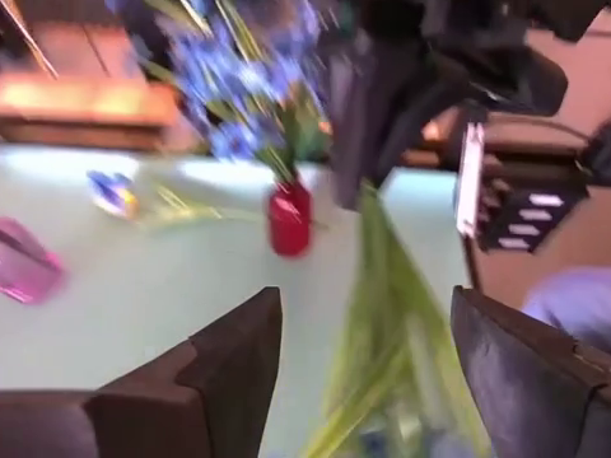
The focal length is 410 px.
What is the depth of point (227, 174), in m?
0.61
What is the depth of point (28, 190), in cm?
57.6
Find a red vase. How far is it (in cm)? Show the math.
Location: (289, 219)
Edges: (267, 219), (311, 216)
Size in pixels = √((311 − 267)² + (219 − 216)²) = 44 px
True size ≈ 5.1 cm
Depth = focal length × true size / size in pixels = 410 × 5.1 / 44 = 47.5 cm
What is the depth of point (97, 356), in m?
0.46
